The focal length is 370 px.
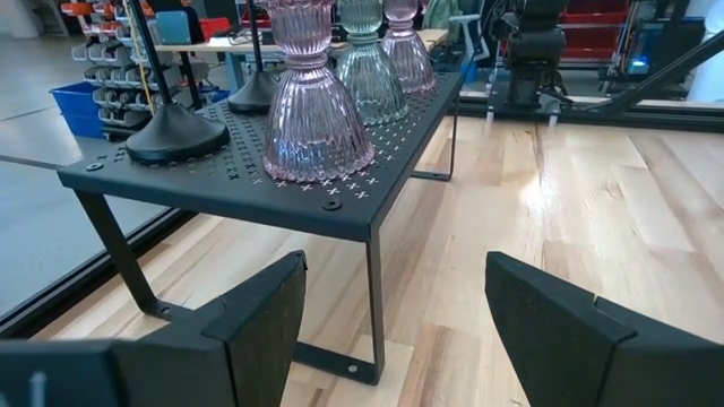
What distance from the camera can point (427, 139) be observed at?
0.26 metres

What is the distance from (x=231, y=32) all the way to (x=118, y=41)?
2.706ft

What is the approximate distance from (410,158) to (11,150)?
4.00 metres

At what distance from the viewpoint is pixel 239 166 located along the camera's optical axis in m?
0.23

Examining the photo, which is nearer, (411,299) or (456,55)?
(411,299)

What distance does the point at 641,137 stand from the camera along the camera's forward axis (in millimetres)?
572

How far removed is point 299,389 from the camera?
240 millimetres

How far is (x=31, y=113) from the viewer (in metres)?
3.60

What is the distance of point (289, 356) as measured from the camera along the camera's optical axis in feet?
0.29

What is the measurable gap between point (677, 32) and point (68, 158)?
4.92m

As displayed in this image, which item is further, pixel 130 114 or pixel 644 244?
pixel 130 114

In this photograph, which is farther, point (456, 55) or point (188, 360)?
point (456, 55)

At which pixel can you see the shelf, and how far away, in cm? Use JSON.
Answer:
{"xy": [341, 197], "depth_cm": 18.5}

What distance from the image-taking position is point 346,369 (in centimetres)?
24.9

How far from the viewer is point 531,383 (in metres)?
0.08

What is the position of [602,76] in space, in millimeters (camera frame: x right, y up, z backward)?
(2258, 1243, -3450)

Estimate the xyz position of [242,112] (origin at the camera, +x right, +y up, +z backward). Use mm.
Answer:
(-108, 83, -322)

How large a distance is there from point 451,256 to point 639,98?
488mm
